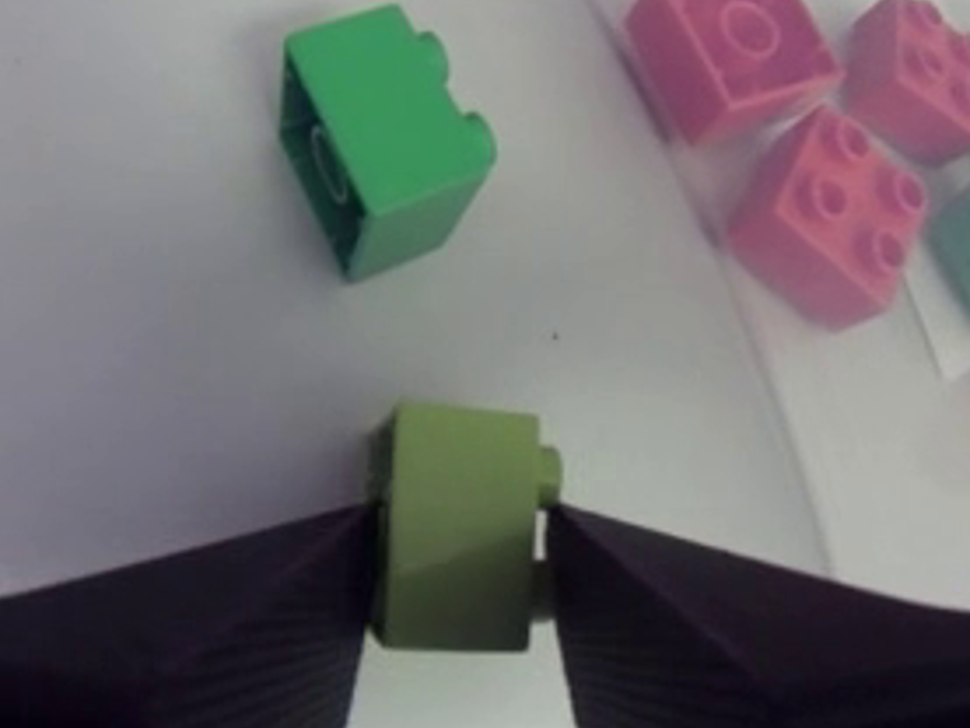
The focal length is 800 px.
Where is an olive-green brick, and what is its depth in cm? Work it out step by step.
Position in the image: (449, 526)
Edge pixels: (378, 525), (535, 529)
Size in pixels = sqrt((535 - 378)^2 + (529 - 525)^2) = 157 px
True size: about 1.9 cm
Depth = focal length * true size / size in pixels = 800 * 1.9 / 157 = 9.7 cm
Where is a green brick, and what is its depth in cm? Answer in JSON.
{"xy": [390, 141], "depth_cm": 10.8}
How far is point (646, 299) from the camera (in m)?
0.15
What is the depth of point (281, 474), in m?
0.12
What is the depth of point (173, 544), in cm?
11.6
